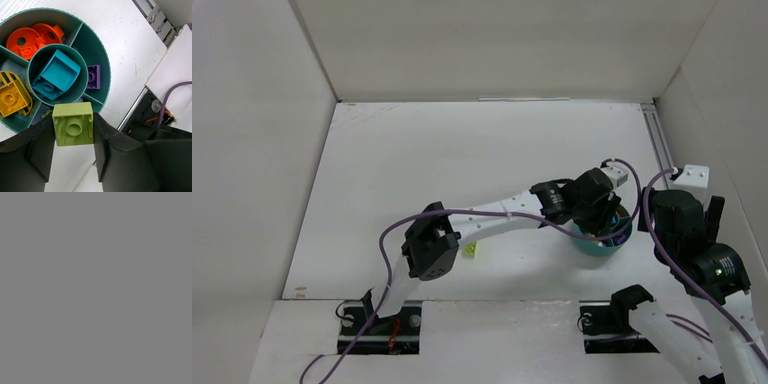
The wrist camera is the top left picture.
Along where the gripper points, the separation between its tips and the yellow brick seen at [10, 98] is 3.0 centimetres.
In this image, the teal brick seen at [55, 76] sits on the gripper's left.
The separation between the fingertips and the purple brick seen at [93, 77] measures 8.0 centimetres.
